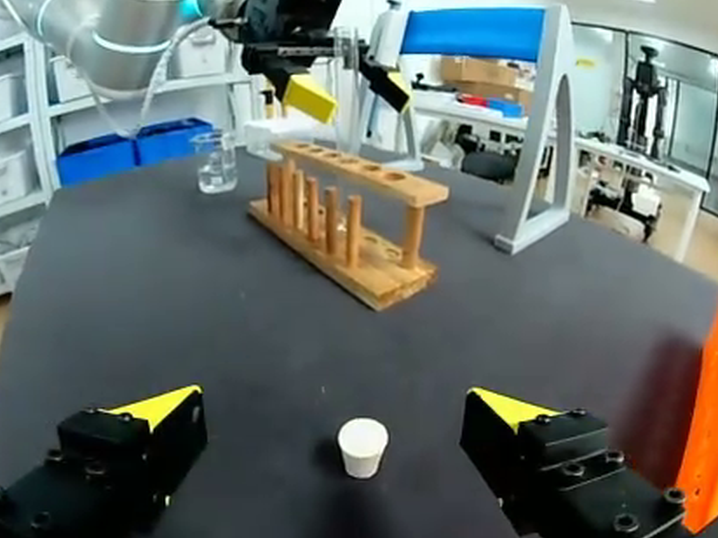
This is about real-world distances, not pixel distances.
As the crow flies, pixel (27, 241) to pixel (262, 87) is 157.7 cm.
From the viewpoint, pixel (27, 241) is farther than pixel (246, 465) by approximately 122.7 cm.
Between pixel (420, 112) and pixel (206, 307), the one that comes first in depth is pixel (206, 307).
Pixel (86, 13) sits 27.5 cm from the camera.
